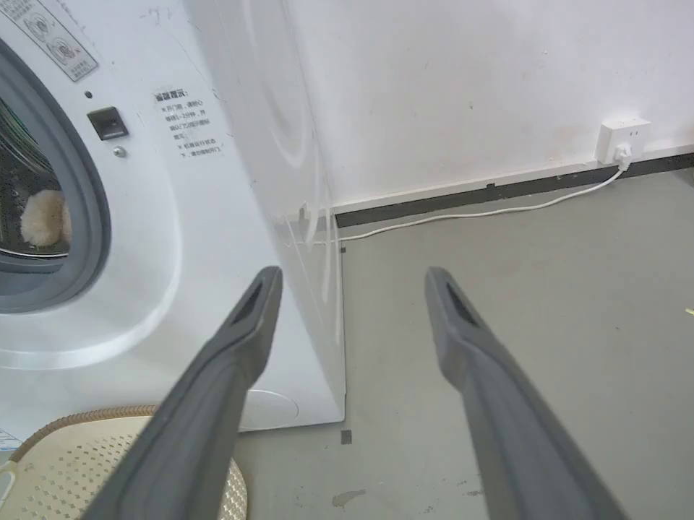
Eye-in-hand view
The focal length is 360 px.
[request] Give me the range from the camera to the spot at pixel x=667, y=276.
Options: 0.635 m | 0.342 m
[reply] 0.635 m
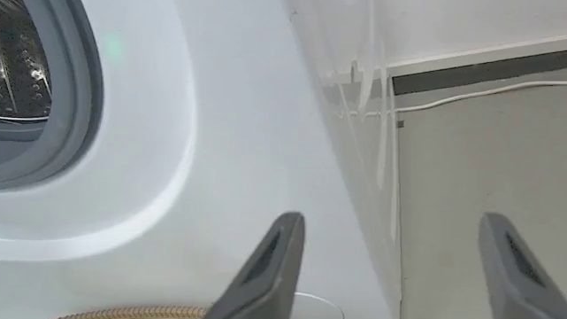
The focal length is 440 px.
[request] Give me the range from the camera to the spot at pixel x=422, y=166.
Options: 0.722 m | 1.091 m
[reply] 0.722 m
